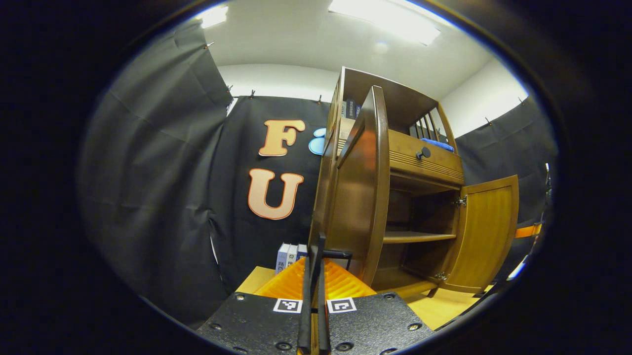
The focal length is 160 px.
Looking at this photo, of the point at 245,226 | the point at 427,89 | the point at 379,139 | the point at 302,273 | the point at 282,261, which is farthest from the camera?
the point at 427,89

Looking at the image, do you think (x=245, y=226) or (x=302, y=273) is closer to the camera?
(x=302, y=273)

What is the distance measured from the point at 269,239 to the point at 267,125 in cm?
83.5

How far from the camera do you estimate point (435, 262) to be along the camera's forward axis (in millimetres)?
460

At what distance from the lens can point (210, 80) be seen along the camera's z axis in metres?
0.62

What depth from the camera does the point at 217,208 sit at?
0.80 m

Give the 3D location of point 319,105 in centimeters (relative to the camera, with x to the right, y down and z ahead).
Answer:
(3.5, -63.7, 106.4)

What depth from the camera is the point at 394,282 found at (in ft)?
1.64

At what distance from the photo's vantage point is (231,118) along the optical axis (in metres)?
0.95

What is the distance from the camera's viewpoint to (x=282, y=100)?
1.06m

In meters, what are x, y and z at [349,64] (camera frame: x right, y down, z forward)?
(0.460, -1.719, 1.502)

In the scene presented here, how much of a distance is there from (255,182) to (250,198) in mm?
119

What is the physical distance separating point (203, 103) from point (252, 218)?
0.86 m

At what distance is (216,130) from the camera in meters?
0.84

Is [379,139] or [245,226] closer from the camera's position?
[379,139]

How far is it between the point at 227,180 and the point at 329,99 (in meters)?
1.02

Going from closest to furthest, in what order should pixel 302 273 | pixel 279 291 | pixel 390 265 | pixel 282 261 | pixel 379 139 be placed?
pixel 279 291 < pixel 302 273 < pixel 379 139 < pixel 282 261 < pixel 390 265

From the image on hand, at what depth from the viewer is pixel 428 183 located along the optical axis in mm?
435

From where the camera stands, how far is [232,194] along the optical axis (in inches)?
35.15

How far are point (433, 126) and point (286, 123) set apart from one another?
36.18 inches

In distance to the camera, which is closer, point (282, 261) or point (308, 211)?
point (282, 261)

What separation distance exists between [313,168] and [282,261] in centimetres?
60.2

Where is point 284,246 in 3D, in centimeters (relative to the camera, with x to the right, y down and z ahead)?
(-12.5, 31.0, 59.1)
